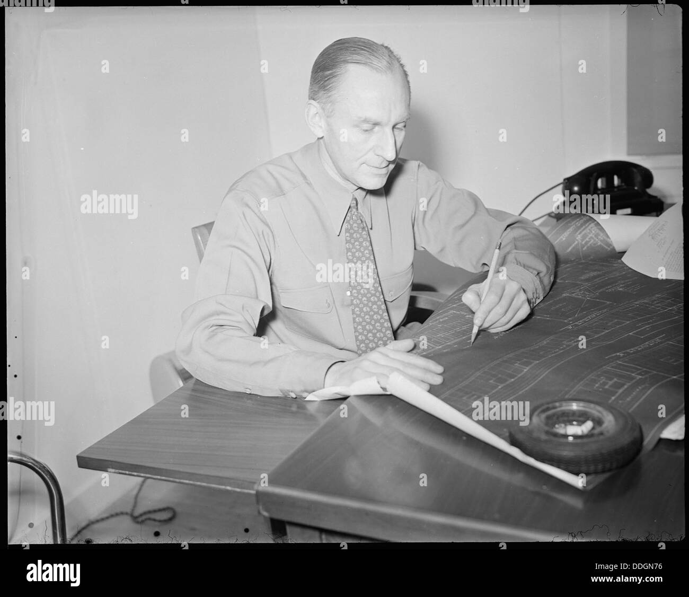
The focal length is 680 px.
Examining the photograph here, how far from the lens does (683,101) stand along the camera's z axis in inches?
55.7

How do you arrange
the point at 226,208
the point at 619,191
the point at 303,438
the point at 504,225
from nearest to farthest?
the point at 303,438 < the point at 226,208 < the point at 504,225 < the point at 619,191

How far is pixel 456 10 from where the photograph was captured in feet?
8.36

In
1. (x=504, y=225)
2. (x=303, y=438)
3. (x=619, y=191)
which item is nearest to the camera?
(x=303, y=438)

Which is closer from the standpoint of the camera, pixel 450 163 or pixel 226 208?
pixel 226 208

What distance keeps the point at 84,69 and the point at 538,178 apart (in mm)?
1748

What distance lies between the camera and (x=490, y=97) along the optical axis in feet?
8.55

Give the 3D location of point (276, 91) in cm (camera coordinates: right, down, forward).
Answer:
(-26, -79, 263)

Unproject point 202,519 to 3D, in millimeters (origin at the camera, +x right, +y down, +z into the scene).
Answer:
(-359, 557, 1725)

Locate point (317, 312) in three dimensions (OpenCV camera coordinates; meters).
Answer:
(-0.07, 0.03, 1.66)

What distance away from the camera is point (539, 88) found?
261 cm

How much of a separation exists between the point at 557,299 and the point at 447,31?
4.80 feet

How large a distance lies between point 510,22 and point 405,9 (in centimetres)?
41

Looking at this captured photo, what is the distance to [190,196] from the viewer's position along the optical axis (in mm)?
2070

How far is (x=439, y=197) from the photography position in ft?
6.09

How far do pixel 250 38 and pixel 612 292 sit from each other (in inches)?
64.4

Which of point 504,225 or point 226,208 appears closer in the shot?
point 226,208

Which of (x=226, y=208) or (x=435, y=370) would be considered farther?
(x=226, y=208)

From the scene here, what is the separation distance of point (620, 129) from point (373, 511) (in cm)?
233

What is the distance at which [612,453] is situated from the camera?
2.64ft

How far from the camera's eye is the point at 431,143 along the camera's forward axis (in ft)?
8.57

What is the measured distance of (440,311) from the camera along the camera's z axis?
1.46 m

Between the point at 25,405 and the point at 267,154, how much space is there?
1373 mm
